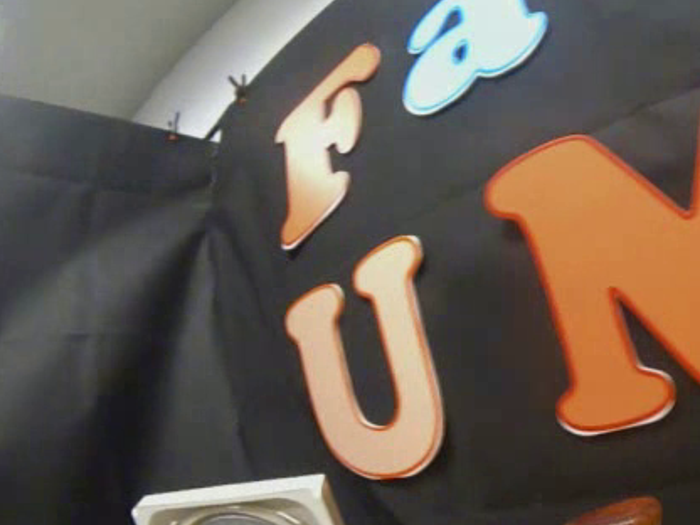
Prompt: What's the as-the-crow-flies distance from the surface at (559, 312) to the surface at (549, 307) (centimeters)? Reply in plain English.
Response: About 1.8 centimetres.

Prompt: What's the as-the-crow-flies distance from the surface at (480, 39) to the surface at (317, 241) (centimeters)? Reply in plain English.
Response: About 32.3 centimetres.

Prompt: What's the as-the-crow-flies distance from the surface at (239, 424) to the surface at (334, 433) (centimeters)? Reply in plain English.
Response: About 29.9 centimetres.

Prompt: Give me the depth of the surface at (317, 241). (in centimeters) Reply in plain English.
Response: Close to 67.1 centimetres.

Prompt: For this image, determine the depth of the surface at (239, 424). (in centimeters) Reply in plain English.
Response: It's roughly 84.8 centimetres from the lens.

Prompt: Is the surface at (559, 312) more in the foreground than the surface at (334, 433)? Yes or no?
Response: yes

